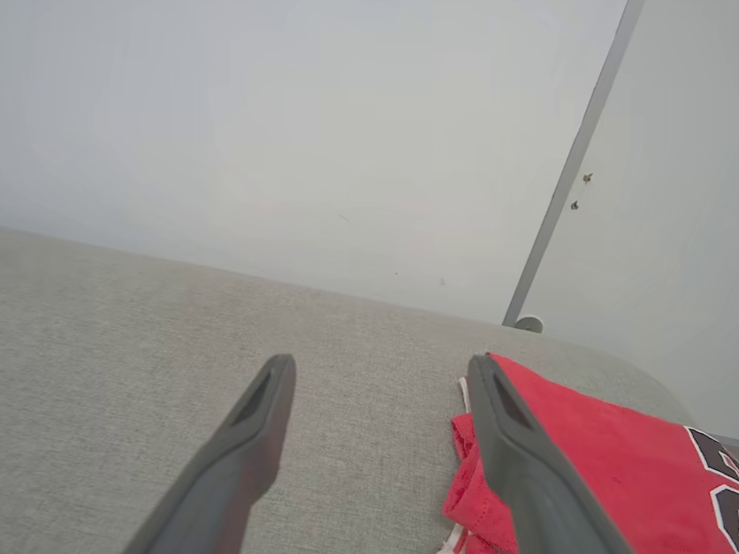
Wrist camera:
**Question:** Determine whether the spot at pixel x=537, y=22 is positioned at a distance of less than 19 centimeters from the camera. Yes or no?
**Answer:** No.

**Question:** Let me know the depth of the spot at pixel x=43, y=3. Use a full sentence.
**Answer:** The spot at pixel x=43, y=3 appears at a camera distance of 48.4 centimeters.

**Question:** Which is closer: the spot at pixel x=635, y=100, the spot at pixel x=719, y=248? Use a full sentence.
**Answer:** Between the spot at pixel x=719, y=248 and the spot at pixel x=635, y=100, the nearer to the camera turns out to be the spot at pixel x=635, y=100.

